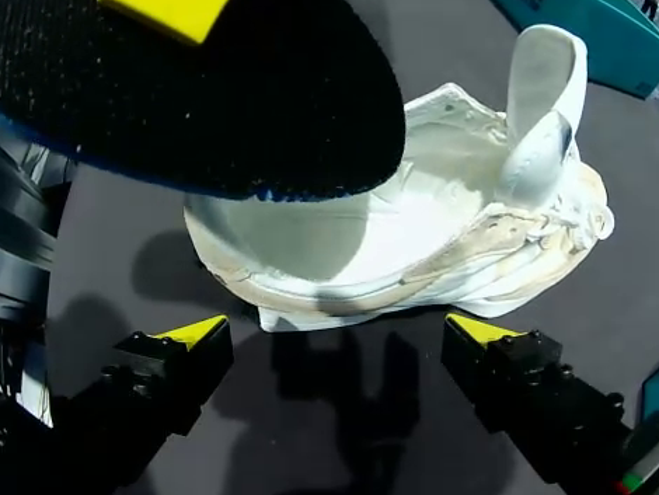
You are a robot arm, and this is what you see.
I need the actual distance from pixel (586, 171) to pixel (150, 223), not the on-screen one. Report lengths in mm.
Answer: ~350 millimeters
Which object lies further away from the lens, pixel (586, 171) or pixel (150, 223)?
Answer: pixel (150, 223)
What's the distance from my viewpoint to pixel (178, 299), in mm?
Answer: ~204 millimeters
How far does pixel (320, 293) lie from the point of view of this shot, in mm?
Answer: ~117 millimeters
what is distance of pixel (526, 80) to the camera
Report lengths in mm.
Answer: ~87 millimeters
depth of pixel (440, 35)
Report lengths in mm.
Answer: ~285 millimeters
